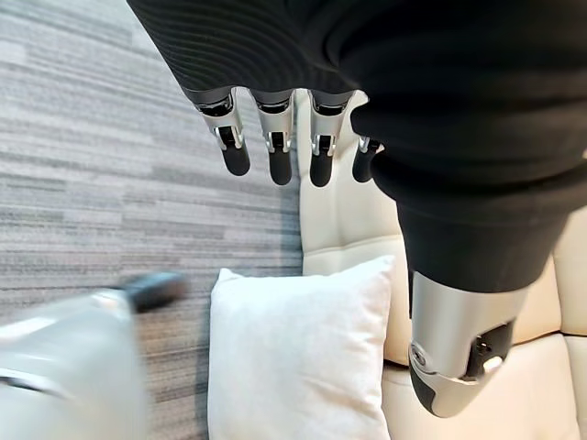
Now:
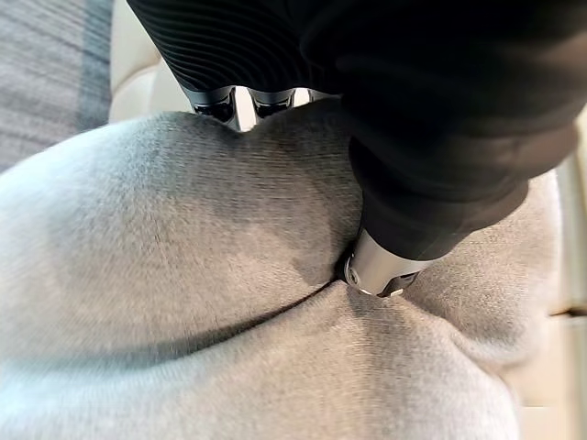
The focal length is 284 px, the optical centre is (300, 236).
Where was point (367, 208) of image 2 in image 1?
moved
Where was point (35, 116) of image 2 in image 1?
[258, 199]
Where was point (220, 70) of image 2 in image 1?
on the gripper
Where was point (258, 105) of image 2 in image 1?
on the gripper
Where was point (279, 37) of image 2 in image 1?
on the gripper
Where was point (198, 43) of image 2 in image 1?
on the gripper
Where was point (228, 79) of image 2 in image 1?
on the gripper
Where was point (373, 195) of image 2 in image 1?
on the gripper
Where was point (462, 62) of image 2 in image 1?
on the gripper
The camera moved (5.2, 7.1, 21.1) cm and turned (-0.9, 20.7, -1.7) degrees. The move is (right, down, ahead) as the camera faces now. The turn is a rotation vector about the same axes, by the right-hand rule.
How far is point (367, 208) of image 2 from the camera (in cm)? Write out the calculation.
Match in image 1: it moved, so can't triangulate
Depth ≈ 7.2 cm
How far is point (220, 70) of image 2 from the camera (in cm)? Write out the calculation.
Match in image 1: it moves with the camera, so can't triangulate
Depth ≈ 8.2 cm
